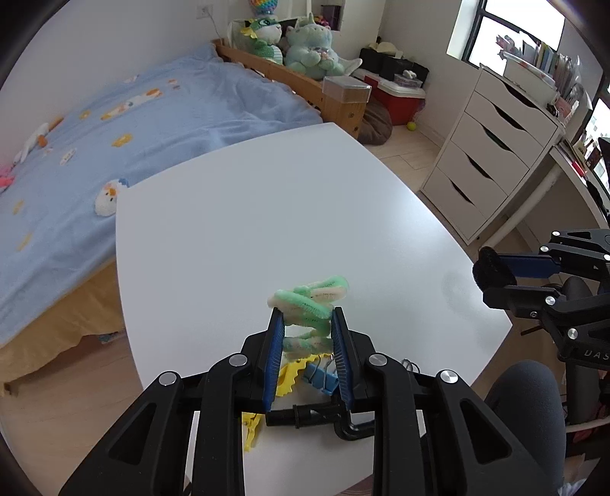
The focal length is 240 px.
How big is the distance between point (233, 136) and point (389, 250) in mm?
314

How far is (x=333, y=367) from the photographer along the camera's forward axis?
160 mm

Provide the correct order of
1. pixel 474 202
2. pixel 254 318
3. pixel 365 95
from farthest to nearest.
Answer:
pixel 474 202, pixel 365 95, pixel 254 318

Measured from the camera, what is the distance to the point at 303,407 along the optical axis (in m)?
0.135

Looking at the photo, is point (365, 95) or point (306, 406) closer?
point (306, 406)

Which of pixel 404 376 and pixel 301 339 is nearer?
pixel 404 376

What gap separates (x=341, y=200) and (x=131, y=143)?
1.814 feet

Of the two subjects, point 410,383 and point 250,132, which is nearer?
point 410,383

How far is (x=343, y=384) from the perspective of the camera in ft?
0.250

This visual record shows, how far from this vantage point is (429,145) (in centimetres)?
125.4

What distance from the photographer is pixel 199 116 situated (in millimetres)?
458

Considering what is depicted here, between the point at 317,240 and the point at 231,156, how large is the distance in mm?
165

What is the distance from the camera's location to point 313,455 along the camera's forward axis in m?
0.125

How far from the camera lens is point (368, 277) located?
0.201 metres

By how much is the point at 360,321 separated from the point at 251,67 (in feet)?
2.671

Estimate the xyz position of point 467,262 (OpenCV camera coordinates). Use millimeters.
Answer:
(180, 4, 221)

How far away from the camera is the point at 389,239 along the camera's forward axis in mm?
224

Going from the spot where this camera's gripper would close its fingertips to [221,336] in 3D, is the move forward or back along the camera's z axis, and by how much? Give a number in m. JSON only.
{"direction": "forward", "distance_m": 0.034}

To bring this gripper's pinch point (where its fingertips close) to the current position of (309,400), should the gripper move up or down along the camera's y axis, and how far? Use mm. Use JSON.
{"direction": "down", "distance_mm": 67}

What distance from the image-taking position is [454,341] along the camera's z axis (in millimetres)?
176

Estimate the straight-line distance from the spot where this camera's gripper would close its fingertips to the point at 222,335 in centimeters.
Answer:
7.8

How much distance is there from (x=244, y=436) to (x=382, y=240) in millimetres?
209

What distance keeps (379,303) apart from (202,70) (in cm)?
108.4

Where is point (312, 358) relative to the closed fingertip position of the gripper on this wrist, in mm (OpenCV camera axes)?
(4, 35, 24)

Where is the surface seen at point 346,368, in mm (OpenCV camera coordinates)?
(14, 39, 76)

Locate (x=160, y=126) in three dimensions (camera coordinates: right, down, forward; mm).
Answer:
(-384, -345, 451)

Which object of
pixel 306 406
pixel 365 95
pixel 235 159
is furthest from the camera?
pixel 365 95
